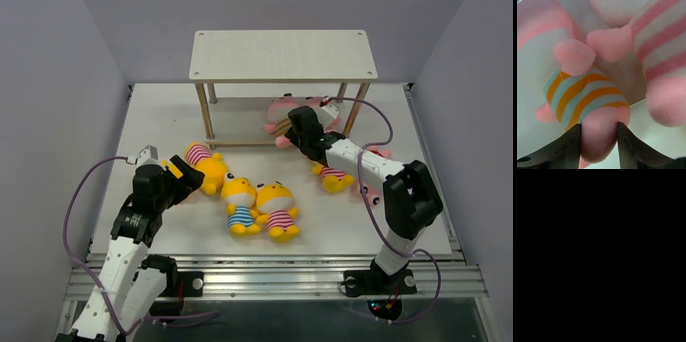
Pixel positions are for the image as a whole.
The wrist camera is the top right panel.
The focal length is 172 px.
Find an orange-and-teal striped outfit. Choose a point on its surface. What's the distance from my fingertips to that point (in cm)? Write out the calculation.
Where the fingertips would meet: at (599, 127), depth ≈ 14.9 cm
Orange-and-teal striped outfit: at (583, 96), depth ≈ 14.6 cm
Forward = object depth - fingertip depth = 14.6 - 14.9 = -0.3 cm
Right of the fingertips ≈ -1.3 cm
Down from the fingertips ≈ -2.7 cm
Total distance = sqrt(forward^2 + right^2 + down^2) = sqrt((-0.3)^2 + (-1.3)^2 + (-2.7)^2) = 3.0 cm
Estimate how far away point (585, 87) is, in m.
0.148
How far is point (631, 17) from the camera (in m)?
0.137
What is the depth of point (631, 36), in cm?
14.3
